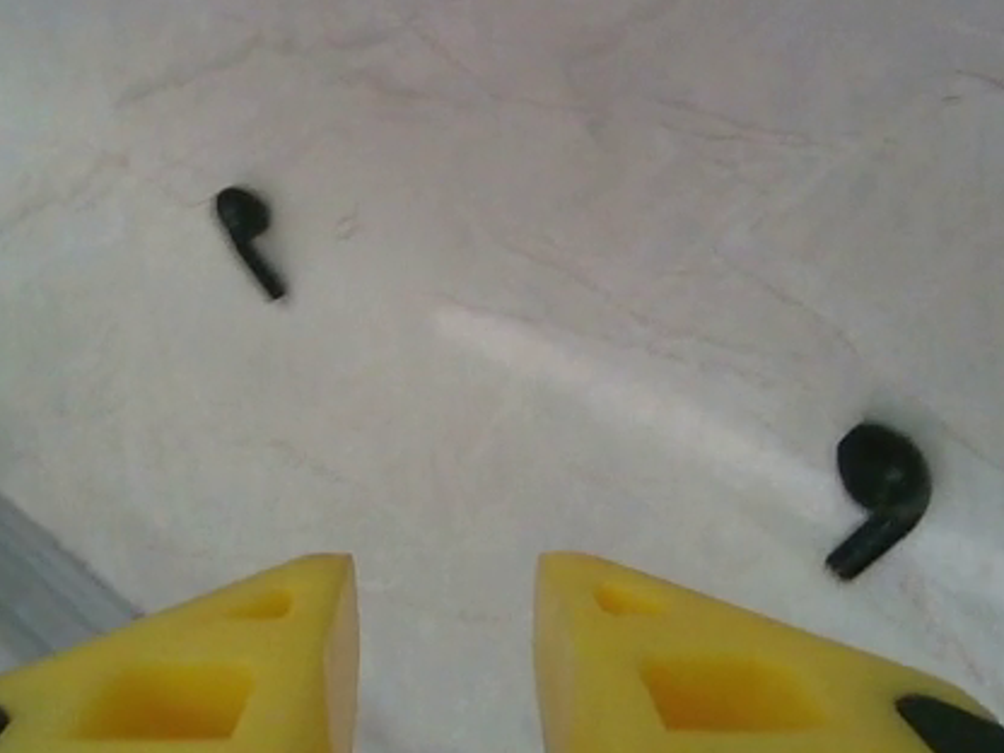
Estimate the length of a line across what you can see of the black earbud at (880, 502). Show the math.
Real size ≈ 2.5 cm
Edge pixels: (875, 561), (888, 429)
Apparent size = √((888 − 875)² + (561 − 429)²) = 133 px
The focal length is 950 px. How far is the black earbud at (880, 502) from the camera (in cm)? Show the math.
Distance from the camera = focal length × real size ÷ apparent size = 950 × 2.5 ÷ 133 = 17.9 cm
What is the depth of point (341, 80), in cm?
23.5
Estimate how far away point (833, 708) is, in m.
0.061
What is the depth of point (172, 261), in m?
0.283
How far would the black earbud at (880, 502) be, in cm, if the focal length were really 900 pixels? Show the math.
Distance from the camera = focal length × real size ÷ apparent size = 900 × 2.5 ÷ 133 = 16.9 cm
